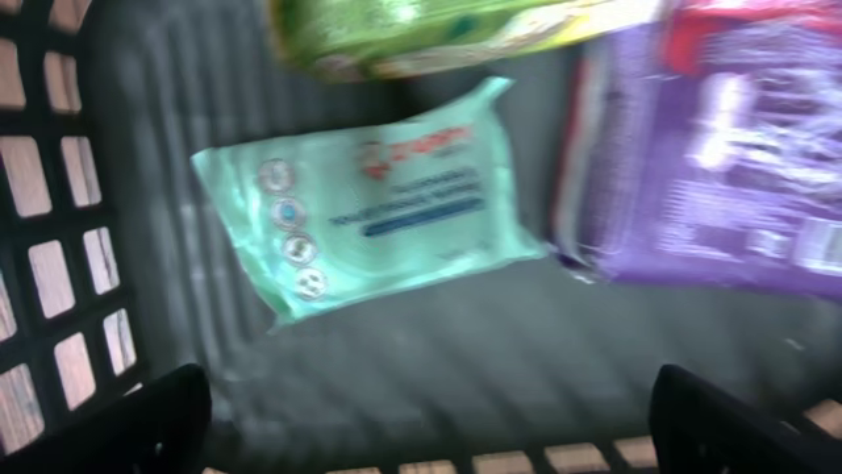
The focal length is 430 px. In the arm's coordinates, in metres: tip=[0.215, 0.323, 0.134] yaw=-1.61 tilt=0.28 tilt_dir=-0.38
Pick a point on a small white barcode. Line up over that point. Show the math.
Small white barcode: at (820, 238)
Where the gripper would land: (400, 280)
Gap right in the image ≈ 0.147 m
Gap up in the image ≈ 0.025 m
Image right, in the arm's axes = (cos(yaw), sin(yaw)) = (cos(-1.61), sin(-1.61)) = (-0.039, -0.999)
Image up, in the arm's axes = (-sin(yaw), cos(yaw)) = (0.999, -0.039)
Move = gap right × image right + gap up × image up = 0.147 × (-0.039, -0.999) + 0.025 × (0.999, -0.039) = (0.019, -0.148) m
Target = tip + move = (0.215, 0.323) + (0.019, -0.148) = (0.234, 0.175) m
Distance to move = √(0.019² + (-0.148)²) = 0.149 m
Lined up before the move (within 0.02 m)? 0.149 ≥ 0.02, so no
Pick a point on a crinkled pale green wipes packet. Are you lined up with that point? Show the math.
Crinkled pale green wipes packet: at (366, 211)
Where the gripper would land: (400, 280)
Gap right in the image ≈ -0.014 m
Gap up in the image ≈ 0.029 m
Image right, in the arm's axes = (cos(yaw), sin(yaw)) = (cos(-1.61), sin(-1.61)) = (-0.039, -0.999)
Image up, in the arm's axes = (-sin(yaw), cos(yaw)) = (0.999, -0.039)
Move = gap right × image right + gap up × image up = -0.014 × (-0.039, -0.999) + 0.029 × (0.999, -0.039) = (0.030, 0.013) m
Target = tip + move = (0.215, 0.323) + (0.030, 0.013) = (0.245, 0.336) m
Distance to move = √(0.030² + 0.013²) = 0.033 m
Lined up (within 0.02 m)? 0.033 ≥ 0.02, so no
